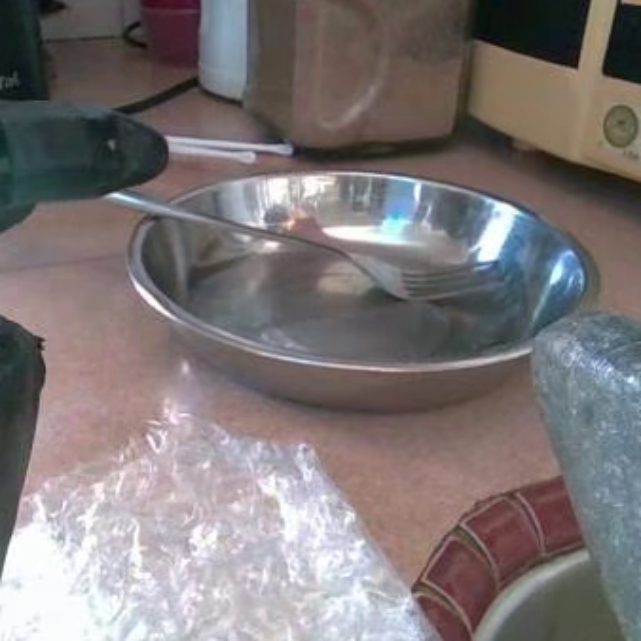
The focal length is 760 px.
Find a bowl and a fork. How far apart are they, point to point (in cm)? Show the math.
Bowl: pixel (291, 321), depth ≈ 28.4 cm
Fork: pixel (408, 283), depth ≈ 30.0 cm
Difference in the image plane ≈ 5.0 cm
Depth difference = 30.0 - 28.4 = 1.6 cm
Straight-line distance = sqrt(difference in the image plane^2 + depth difference^2) = sqrt(5.0^2 + 1.6^2) = 5.2 cm
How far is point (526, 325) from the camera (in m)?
0.266
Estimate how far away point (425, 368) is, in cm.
20.8
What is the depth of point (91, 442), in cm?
23.0
